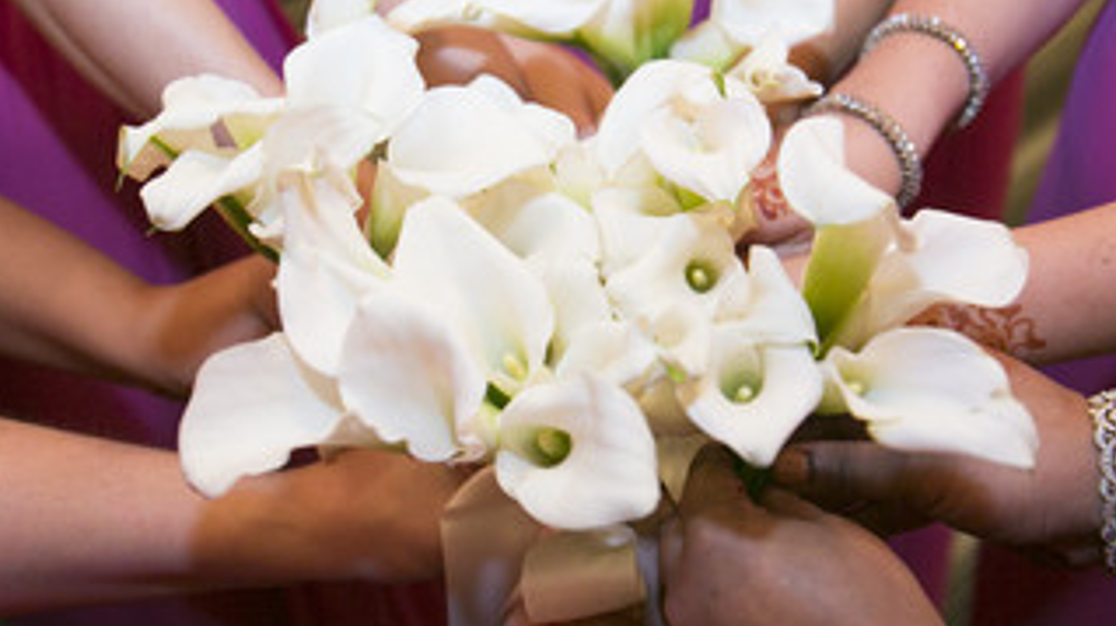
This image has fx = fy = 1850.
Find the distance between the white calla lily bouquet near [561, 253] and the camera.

50.0 cm

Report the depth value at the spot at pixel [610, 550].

54.7 cm

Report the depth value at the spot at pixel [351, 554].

66.1 cm

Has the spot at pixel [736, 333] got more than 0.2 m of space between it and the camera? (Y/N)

Y

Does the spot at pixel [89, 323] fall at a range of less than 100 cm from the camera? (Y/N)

Y

